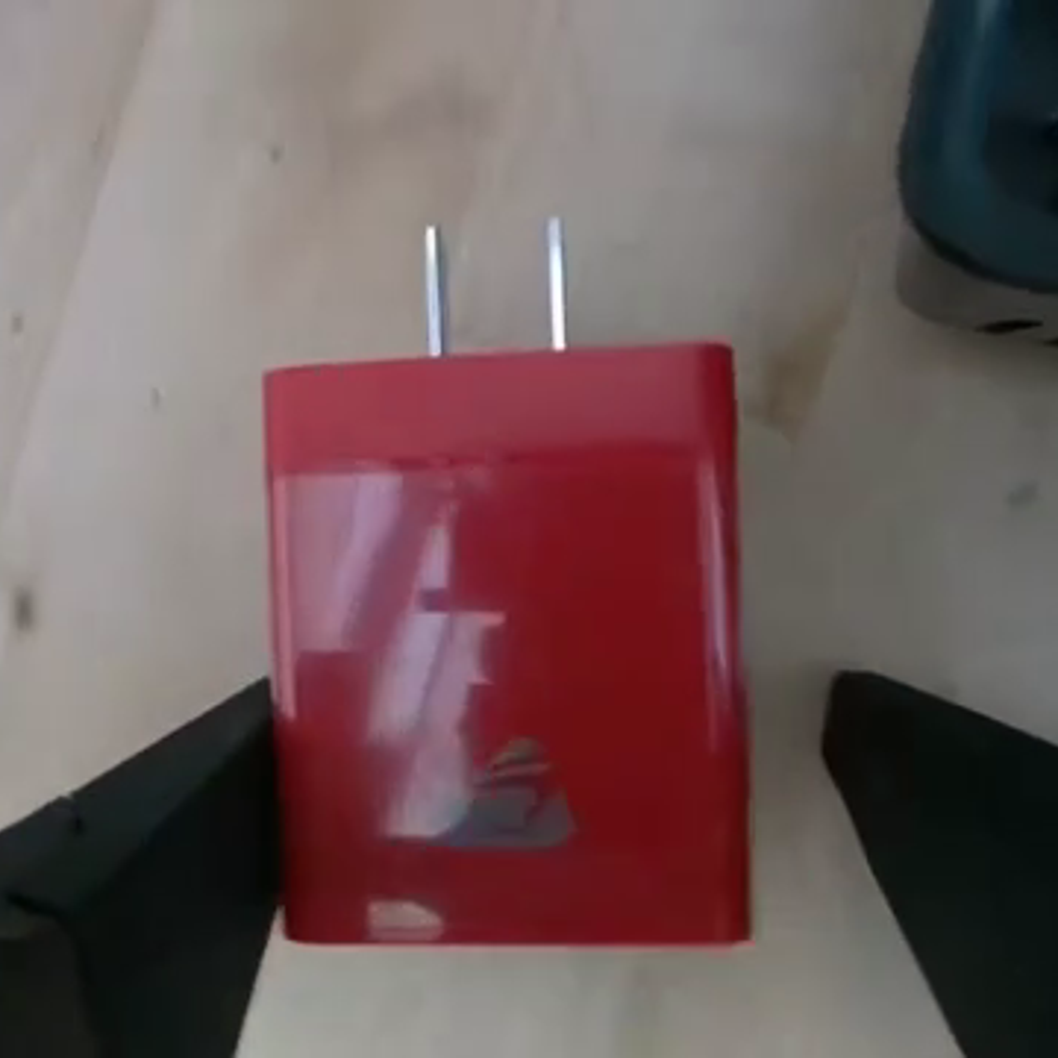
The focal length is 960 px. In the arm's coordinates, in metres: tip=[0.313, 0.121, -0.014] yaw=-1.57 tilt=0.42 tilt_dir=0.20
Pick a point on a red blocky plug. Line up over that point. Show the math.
Red blocky plug: at (504, 633)
Where the gripper would land: (569, 705)
Gap right in the image ~ -0.005 m
Gap up in the image ~ 0.010 m
Image right, in the arm's axes = (cos(yaw), sin(yaw)) = (cos(-1.57), sin(-1.57)) = (0.001, -1.000)
Image up, in the arm's axes = (-sin(yaw), cos(yaw)) = (1.000, 0.001)
Move = gap right * image right + gap up * image up = -0.005 * (0.001, -1.000) + 0.010 * (1.000, 0.001) = (0.010, 0.005) m
New position = tip + move = (0.313, 0.121) + (0.010, 0.005) = (0.323, 0.126) m
Distance to move = sqrt(0.010**2 + 0.005**2) = 0.011 m
Lined up to begin with (within 0.02 m)? 0.011 < 0.02, so yes
